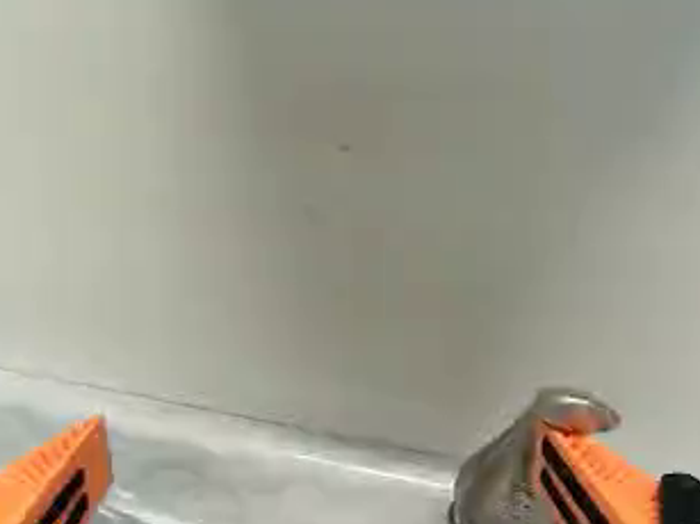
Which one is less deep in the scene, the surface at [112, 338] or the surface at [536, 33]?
surface at [536, 33]
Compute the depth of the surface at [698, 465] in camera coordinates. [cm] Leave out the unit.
32.4
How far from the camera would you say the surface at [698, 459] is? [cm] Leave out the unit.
32.2
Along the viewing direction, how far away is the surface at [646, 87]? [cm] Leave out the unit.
25.5
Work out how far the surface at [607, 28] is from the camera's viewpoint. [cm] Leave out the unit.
24.9
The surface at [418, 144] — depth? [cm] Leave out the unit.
28.6
